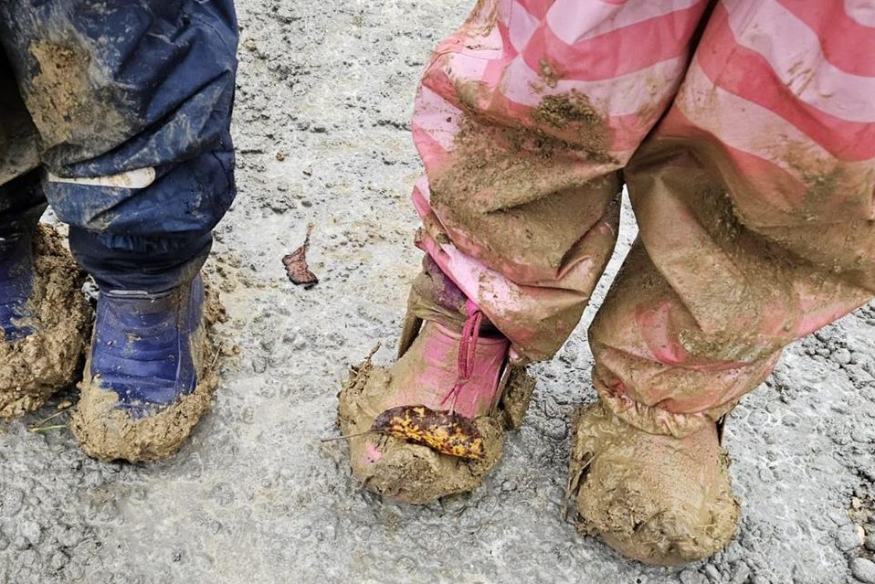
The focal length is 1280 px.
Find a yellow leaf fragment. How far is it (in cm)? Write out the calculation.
Location: (432, 430)
Endpoints: (377, 417), (484, 443)
Size in the image = √((484 − 377)² + (443 − 417)²) = 110 px
Real size ≈ 7.4 cm
Distance from the camera = focal length × real size / size in the image = 1280 × 7.4 / 110 = 86.1 cm
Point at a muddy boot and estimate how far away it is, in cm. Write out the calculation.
Location: (436, 385)
Endpoints: (390, 497), (473, 306)
Size in the image = √((473 − 390)² + (497 − 306)²) = 208 px
Real size ≈ 14.2 cm
Distance from the camera = focal length × real size / size in the image = 1280 × 14.2 / 208 = 87.4 cm
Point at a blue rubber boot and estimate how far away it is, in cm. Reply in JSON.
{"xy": [3, 323], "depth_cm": 90.9}
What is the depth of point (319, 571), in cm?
85.7
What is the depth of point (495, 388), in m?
0.882
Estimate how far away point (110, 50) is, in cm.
73.8
